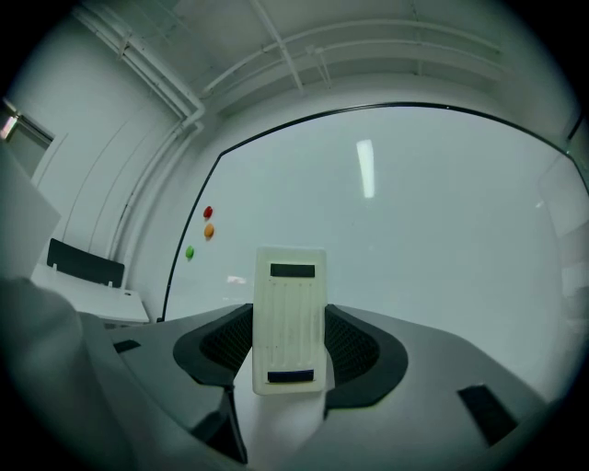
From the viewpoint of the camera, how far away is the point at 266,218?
209 mm

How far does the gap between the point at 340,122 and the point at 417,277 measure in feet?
0.93

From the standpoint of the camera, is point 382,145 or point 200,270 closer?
point 382,145

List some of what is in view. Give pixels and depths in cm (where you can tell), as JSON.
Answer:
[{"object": "eraser", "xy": [289, 317], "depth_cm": 8.6}, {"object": "whiteboard", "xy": [422, 221]}]

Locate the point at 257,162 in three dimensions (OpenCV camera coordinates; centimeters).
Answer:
(-8.1, -16.6, 28.4)

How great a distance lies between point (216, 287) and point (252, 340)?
0.17 metres

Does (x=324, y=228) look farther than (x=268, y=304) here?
Yes

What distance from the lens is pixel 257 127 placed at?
1.11 metres

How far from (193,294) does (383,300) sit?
12.50 inches

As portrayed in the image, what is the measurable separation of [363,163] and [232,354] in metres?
0.24

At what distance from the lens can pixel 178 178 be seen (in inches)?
51.24

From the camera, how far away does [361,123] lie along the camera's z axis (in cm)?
19.4

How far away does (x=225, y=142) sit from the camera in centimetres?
128.7

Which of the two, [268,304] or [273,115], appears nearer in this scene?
[268,304]

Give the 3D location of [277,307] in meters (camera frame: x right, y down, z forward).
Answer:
(-0.011, 0.049, 0.088)

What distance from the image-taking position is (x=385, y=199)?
14.0 cm

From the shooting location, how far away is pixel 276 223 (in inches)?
7.77

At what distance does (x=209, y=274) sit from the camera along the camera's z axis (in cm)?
22.8
